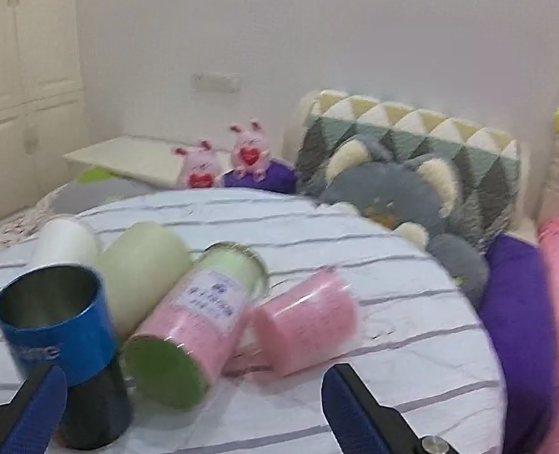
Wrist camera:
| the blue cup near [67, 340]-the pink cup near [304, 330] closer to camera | the blue cup |
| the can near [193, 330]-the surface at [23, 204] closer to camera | the can near [193, 330] |
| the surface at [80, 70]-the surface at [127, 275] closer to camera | the surface at [127, 275] |
